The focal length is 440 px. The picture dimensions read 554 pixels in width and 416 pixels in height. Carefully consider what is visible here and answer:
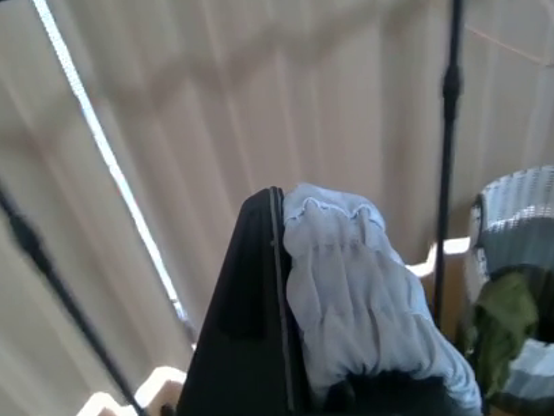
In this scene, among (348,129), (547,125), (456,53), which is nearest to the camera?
(456,53)

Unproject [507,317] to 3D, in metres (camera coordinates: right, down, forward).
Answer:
(0.389, 0.186, 0.765)

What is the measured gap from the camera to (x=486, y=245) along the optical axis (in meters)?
1.15

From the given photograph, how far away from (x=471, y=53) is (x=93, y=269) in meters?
1.04

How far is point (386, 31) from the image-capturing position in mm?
959

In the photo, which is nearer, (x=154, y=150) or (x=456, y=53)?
(x=456, y=53)

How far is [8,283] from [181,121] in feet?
1.71

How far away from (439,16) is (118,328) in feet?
3.50

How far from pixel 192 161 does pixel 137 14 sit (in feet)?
1.00

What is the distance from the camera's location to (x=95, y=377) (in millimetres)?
1186

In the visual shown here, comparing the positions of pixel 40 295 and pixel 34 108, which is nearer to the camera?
pixel 34 108

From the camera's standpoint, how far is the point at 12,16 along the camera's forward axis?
67.8 cm

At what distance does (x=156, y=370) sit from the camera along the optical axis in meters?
1.28

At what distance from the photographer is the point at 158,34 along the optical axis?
0.78 meters

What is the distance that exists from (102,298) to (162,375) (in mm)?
367

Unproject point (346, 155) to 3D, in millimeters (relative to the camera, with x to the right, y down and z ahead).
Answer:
(168, -128, 1106)

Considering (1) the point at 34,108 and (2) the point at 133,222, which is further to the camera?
(2) the point at 133,222

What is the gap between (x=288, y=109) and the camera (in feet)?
3.13

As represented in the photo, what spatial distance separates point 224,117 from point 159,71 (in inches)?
6.64

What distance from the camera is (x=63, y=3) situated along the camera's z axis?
68.3 centimetres

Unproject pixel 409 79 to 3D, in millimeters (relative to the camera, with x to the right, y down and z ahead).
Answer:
(303, -297, 1053)

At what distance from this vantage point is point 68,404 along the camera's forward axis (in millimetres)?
1205

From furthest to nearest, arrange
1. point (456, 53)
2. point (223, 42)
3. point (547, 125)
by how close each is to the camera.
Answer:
point (547, 125), point (223, 42), point (456, 53)
